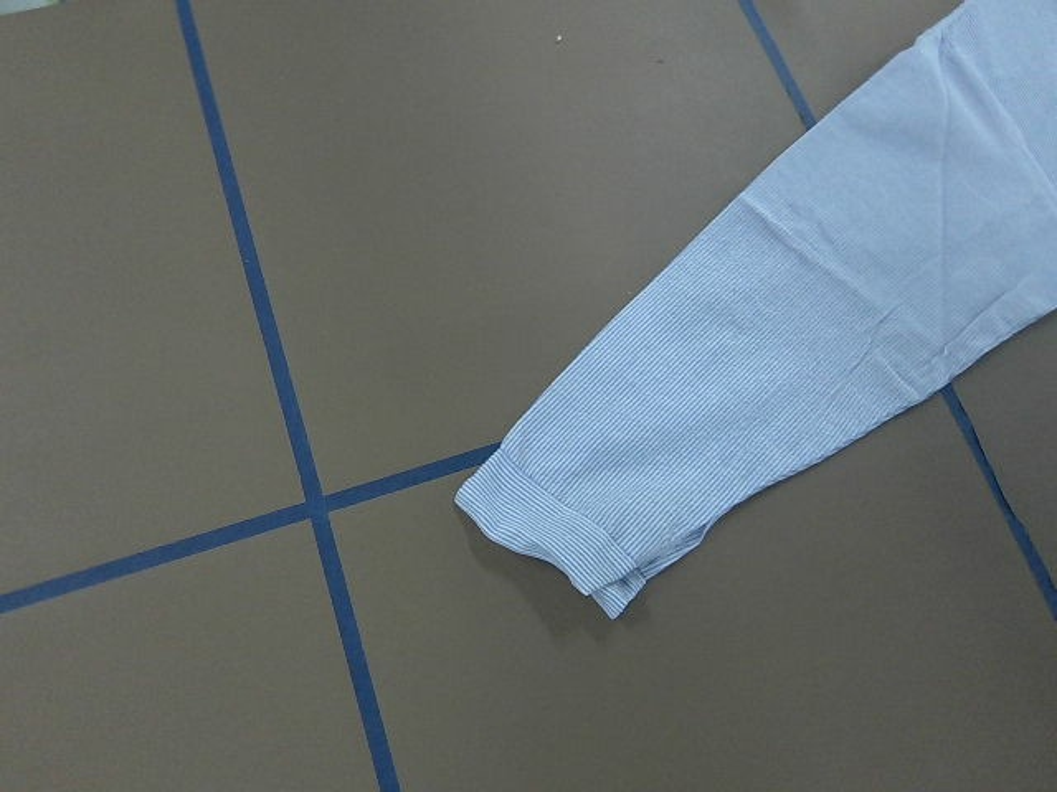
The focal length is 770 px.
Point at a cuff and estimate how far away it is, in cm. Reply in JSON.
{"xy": [519, 515], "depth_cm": 44.6}
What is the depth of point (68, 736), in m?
0.40
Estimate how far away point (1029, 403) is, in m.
0.50
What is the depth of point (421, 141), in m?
0.52
